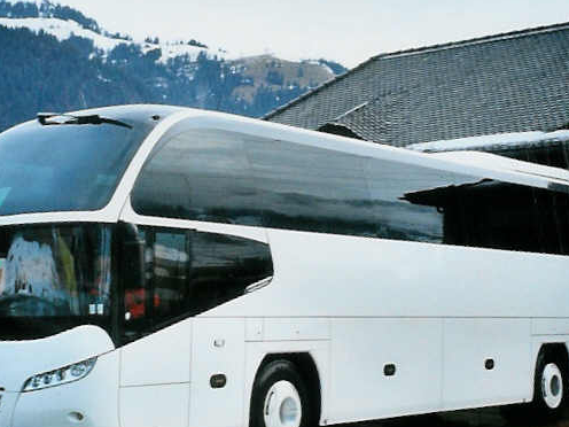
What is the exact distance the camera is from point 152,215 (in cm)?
937

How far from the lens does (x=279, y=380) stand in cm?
1051

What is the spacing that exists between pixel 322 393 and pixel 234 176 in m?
2.21

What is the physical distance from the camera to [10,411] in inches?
350

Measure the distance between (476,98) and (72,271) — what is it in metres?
17.8

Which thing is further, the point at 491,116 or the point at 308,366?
the point at 491,116

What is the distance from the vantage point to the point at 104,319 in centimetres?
890

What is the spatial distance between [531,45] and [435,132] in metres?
5.41

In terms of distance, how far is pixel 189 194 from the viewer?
9.82 m

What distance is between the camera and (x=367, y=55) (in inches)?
1314

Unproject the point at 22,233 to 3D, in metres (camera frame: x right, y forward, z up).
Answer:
(-2.01, 9.20, -0.15)

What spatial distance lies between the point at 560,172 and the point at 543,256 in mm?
1665

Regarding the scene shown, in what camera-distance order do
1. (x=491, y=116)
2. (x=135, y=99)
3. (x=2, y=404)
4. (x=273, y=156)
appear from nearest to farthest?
(x=2, y=404) < (x=273, y=156) < (x=491, y=116) < (x=135, y=99)

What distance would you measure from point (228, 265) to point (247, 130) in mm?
1363

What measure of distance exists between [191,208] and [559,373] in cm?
706

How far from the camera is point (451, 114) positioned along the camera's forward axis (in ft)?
82.4

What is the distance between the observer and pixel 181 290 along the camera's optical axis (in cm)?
953

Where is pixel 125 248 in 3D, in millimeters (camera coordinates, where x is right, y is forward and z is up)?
(-1195, 9044, -263)

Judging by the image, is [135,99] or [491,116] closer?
[491,116]

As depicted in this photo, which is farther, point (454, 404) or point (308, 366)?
point (454, 404)

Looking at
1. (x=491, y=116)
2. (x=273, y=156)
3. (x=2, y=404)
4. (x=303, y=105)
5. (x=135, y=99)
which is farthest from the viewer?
(x=135, y=99)

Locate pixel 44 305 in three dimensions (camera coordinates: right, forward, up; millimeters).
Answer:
(-1802, 8989, -693)

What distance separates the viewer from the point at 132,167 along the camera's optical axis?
9.35m
